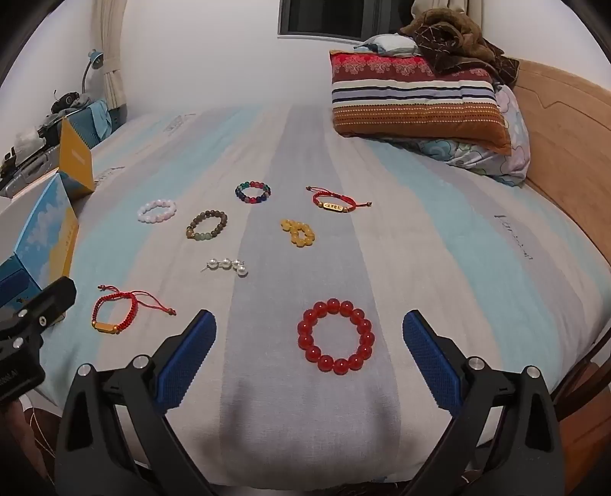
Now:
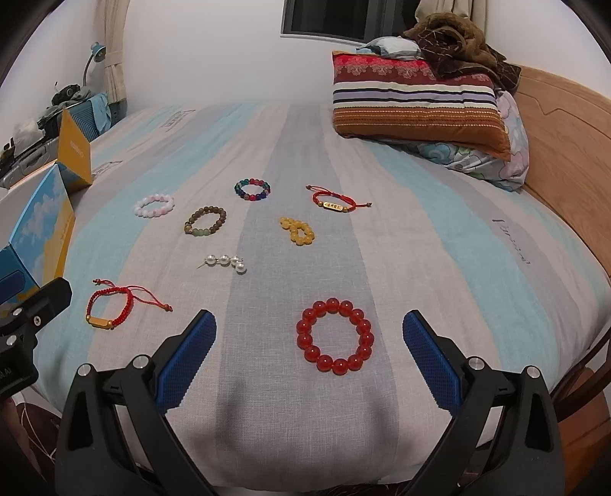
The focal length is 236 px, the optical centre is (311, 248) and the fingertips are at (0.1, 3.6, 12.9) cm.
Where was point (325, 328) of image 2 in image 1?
[326, 329]
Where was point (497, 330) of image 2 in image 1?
[499, 329]
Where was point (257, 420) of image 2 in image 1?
[260, 420]
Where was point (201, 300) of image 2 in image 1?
[205, 304]
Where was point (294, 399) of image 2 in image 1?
[296, 399]
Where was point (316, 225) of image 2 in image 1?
[316, 226]
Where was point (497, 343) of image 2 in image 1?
[498, 342]
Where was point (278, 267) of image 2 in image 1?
[280, 269]
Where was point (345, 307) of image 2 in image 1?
[345, 307]
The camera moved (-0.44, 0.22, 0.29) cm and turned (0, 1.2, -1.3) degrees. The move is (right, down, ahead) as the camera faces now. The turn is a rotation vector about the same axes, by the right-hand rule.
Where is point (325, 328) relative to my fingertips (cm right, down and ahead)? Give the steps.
In image 1: (326, 329)
Lens distortion: small
Corrected for the turn = (326, 329) rotated by (0, -1.2, 1.3) degrees = (319, 329)
Disparity in x = 319 - 325 = -6 px, too small to triangulate
Depth by eye: about 20.7 cm
Right of the camera: about 1.2 cm
Down from the camera: about 7.4 cm
From the fingertips = (right, down, depth) - fingertips = (1.2, 7.4, 20.7) - (0.1, 3.6, 12.9) = (1.1, 3.8, 7.8) cm
Would the fingertips close on that exact spot? no
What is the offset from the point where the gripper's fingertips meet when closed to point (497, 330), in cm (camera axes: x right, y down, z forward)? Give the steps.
In image 1: (499, 329)
Lens distortion: too large to triangulate
Depth by eye: about 20.3 cm
Right of the camera: about 22.1 cm
Down from the camera: about 9.7 cm
From the fingertips = (right, down, depth) - fingertips = (22.1, 9.7, 20.3) - (0.1, 3.6, 12.9) = (22.0, 6.1, 7.4) cm
Would the fingertips close on that exact spot? no
